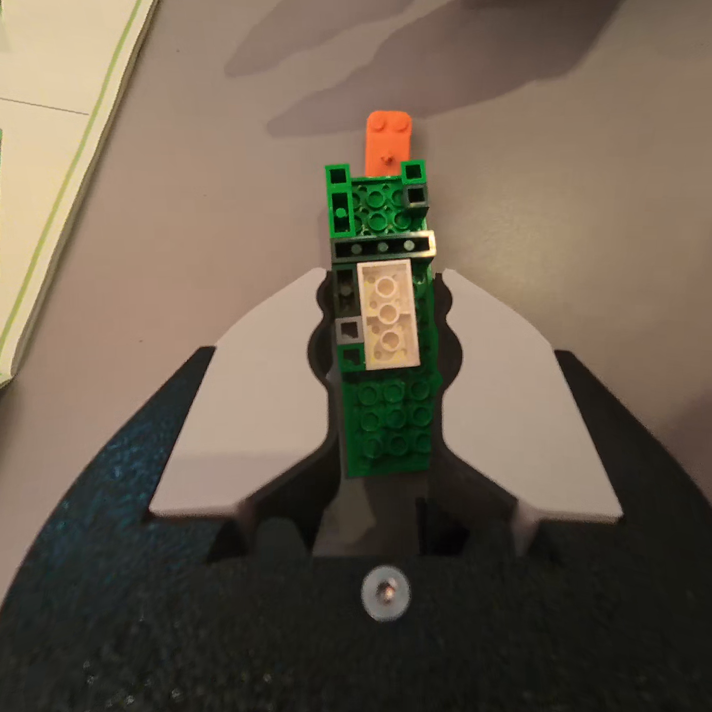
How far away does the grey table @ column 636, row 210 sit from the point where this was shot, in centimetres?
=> The depth is 13.8 centimetres.
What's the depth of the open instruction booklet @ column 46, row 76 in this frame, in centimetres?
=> Depth: 16.3 centimetres.
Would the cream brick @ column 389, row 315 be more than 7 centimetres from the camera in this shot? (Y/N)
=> Y
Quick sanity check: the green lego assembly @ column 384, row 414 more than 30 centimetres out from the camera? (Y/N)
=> N
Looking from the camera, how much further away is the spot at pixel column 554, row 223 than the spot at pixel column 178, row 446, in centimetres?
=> Roughly 6.5 centimetres farther from the camera.
